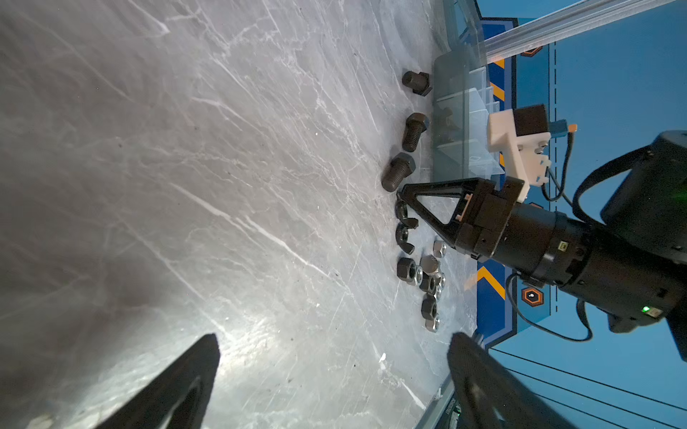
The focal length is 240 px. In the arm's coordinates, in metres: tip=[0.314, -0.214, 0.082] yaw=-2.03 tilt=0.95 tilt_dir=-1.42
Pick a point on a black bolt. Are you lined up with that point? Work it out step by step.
Black bolt: at (402, 168)
Where the gripper would land if lowered straight down: (242, 306)
Error right in the picture ~ 0.166 m
Error up in the picture ~ 0.095 m
Picture right, in the arm's axes = (cos(yaw), sin(yaw)) = (cos(-2.03), sin(-2.03)) = (-0.443, -0.896)
Picture up, in the arm's axes = (-sin(yaw), cos(yaw)) = (0.896, -0.443)
Move = error right * picture right + error up * picture up = 0.166 * (-0.443, -0.896) + 0.095 * (0.896, -0.443) = (0.012, -0.191) m
Goal = tip + move = (0.314, -0.214) + (0.012, -0.191) = (0.326, -0.405) m
Distance to move = sqrt(0.012**2 + (-0.191)**2) = 0.191 m
Lined up (within 0.02 m)? 0.191 >= 0.02, so no
